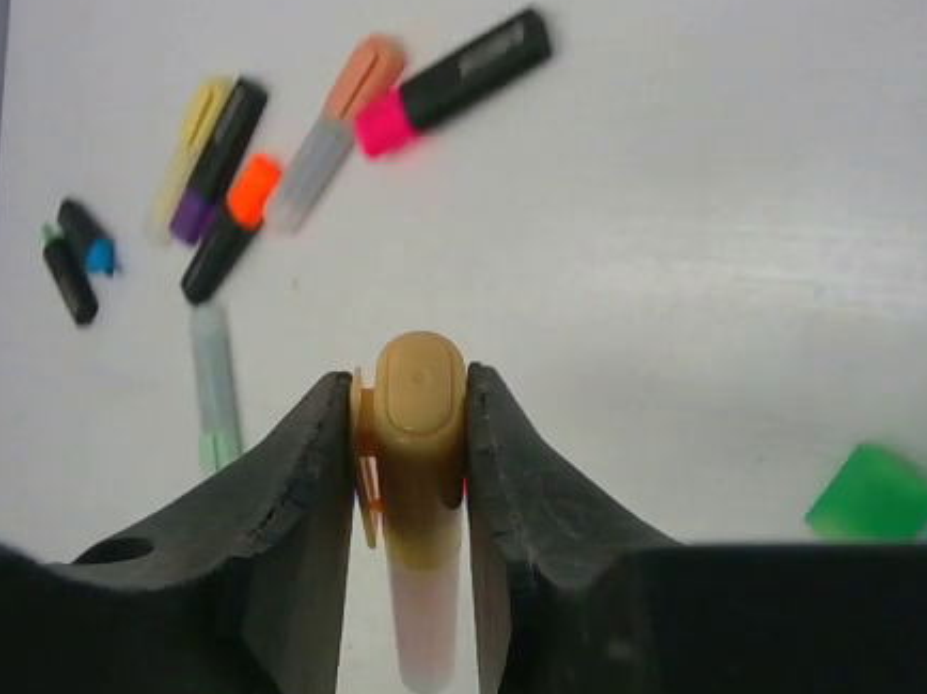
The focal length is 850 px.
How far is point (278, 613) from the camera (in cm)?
7.9
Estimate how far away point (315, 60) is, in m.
0.45
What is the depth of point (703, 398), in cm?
28.9
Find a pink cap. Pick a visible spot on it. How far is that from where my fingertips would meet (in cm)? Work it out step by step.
Where the fingertips would meet: at (412, 388), depth ~ 14.9 cm
Pink cap: at (383, 124), depth ~ 36.6 cm
Forward = object depth - fingertip depth = 36.6 - 14.9 = 21.7 cm
Right of the fingertips ~ -2.0 cm
Down from the fingertips ~ -8.6 cm
Distance = sqrt(forward**2 + right**2 + down**2) = sqrt(21.7**2 + (-2.0)**2 + (-8.6)**2) = 23.4 cm
